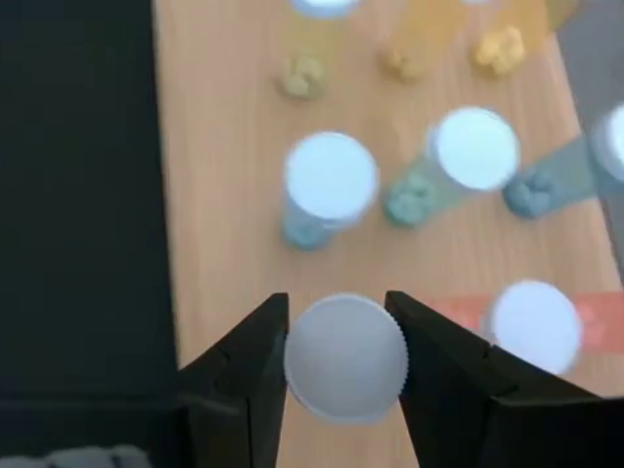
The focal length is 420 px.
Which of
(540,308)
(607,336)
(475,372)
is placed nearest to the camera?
(475,372)

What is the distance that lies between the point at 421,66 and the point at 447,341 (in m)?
0.151

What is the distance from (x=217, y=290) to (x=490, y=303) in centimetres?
10.1

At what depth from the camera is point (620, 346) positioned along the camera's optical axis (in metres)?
0.149

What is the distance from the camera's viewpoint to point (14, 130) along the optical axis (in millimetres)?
174

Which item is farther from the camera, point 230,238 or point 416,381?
point 230,238

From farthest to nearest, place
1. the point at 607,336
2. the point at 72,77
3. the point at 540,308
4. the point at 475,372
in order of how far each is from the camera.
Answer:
the point at 72,77 → the point at 607,336 → the point at 540,308 → the point at 475,372

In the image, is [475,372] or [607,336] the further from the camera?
[607,336]

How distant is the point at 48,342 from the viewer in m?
0.158

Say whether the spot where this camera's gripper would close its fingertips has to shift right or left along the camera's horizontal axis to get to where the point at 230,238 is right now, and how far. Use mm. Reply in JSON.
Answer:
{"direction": "left", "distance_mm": 40}

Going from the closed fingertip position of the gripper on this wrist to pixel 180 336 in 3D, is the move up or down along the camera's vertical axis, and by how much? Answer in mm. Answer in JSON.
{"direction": "down", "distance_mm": 21}

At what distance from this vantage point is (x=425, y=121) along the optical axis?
0.197m

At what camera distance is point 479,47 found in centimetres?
20.3

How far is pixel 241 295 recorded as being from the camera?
16.9 centimetres

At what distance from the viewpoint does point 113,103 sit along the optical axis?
0.182 m

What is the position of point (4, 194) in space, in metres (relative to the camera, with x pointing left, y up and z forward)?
(0.128, 0.016, 0.167)

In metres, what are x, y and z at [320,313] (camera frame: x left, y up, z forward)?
(-0.002, -0.017, 0.091)

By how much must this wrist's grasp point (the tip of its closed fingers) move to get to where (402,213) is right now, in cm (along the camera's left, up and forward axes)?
(-3.2, 2.7, 6.9)

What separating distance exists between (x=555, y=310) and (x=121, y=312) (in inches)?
5.95

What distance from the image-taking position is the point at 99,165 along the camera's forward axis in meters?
0.175

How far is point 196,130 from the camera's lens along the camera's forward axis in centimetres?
18.1

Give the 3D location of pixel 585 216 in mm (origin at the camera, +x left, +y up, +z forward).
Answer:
(-126, 8, 198)

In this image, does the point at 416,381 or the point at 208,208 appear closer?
the point at 416,381

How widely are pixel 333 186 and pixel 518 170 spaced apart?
0.390 feet

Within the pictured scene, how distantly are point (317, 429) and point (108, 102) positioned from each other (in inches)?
6.48

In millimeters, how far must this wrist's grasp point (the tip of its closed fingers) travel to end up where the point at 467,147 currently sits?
64

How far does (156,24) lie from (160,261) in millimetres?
110
